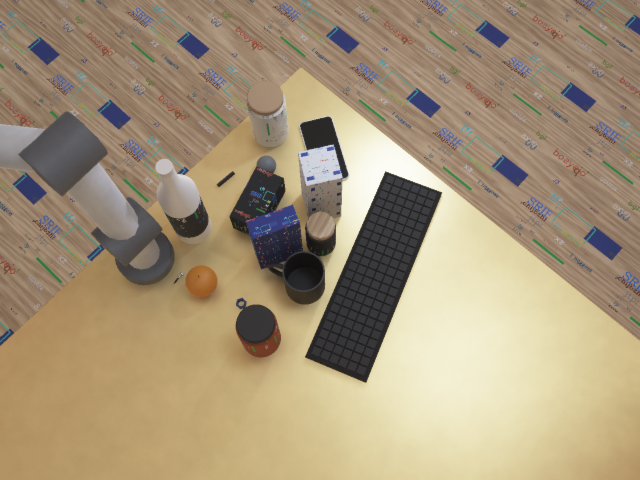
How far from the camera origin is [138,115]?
2505mm

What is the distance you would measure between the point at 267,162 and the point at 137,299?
1.281ft

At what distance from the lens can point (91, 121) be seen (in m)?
2.50

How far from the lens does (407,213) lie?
1.59m

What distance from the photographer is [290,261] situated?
1.50m

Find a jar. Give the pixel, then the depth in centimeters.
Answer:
(320, 233), 148.0 centimeters

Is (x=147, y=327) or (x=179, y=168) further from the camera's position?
(x=179, y=168)

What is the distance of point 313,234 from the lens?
1480 mm

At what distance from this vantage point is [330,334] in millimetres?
1507

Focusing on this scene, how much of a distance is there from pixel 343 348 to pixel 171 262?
39.3 centimetres

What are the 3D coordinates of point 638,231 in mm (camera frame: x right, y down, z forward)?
(981, -26, 2346)

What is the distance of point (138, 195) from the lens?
2409mm

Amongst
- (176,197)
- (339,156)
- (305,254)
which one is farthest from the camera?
(339,156)

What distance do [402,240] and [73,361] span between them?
2.313ft

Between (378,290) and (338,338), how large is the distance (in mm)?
128

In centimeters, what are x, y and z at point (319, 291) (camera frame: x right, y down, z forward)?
(-0.1, 10.2, 150.1)

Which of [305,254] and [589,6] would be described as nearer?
[305,254]

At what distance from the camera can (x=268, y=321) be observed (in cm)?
139.7

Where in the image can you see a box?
[257,198]
